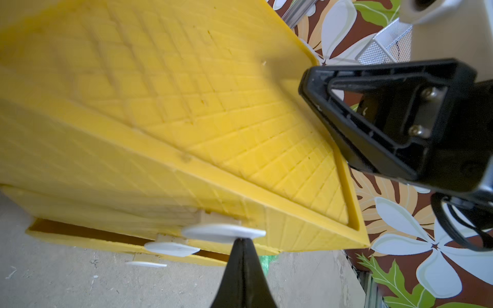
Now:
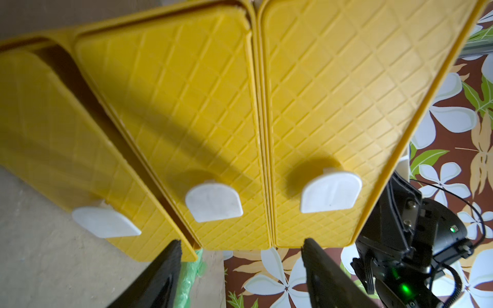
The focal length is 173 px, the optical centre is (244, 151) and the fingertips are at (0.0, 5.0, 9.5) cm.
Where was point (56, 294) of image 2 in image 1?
[155, 295]
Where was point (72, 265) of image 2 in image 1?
[158, 277]
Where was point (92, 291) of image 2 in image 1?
[179, 289]
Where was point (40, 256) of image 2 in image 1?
[137, 278]
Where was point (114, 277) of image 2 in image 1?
[193, 277]
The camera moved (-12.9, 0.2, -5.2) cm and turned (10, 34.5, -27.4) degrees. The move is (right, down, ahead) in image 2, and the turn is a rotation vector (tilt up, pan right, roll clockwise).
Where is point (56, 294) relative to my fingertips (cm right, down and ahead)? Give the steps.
Same point in image 1: (155, 295)
Lens distortion: small
Corrected for the turn = (155, 295) rotated by (-10, -34.5, 27.4) degrees = (-462, 431)
Disparity in x = -462 - 56 = -518 px
Pixels from centre = -462 - 244 = -706 px
Depth = (focal length * move right - pixels from centre * move ahead) / disparity = (173 * (-12.9) - (-706) * (-5.2)) / (-518) = (-2231.7 - 3671.2) / (-518) = -5902.9 / (-518) = 11.4 cm
Right of the camera ≈ -12.4 cm
Down from the camera ≈ 8.9 cm
From the fingertips = (right, down, depth) - fingertips = (-12.4, 8.9, 11.4) - (0.0, 5.0, 9.5) = (-12.4, 3.9, 1.9) cm
Is that point where the fingertips would close? no
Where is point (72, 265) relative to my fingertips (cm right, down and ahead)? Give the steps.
Same point in image 1: (158, 277)
Lens distortion: small
Corrected for the turn = (158, 277) rotated by (-10, -34.5, 27.4) degrees = (-357, 359)
Disparity in x = -357 - 72 = -429 px
Pixels from centre = -357 - 244 = -601 px
Depth = (focal length * move right - pixels from centre * move ahead) / disparity = (173 * (-12.9) - (-601) * (-5.2)) / (-429) = (-2231.7 - 3125.2) / (-429) = -5356.9 / (-429) = 12.5 cm
Right of the camera ≈ -12.5 cm
Down from the camera ≈ 7.8 cm
From the fingertips = (right, down, depth) - fingertips = (-12.5, 7.8, 12.5) - (0.0, 5.0, 9.5) = (-12.5, 2.8, 3.0) cm
Is that point where the fingertips would close? no
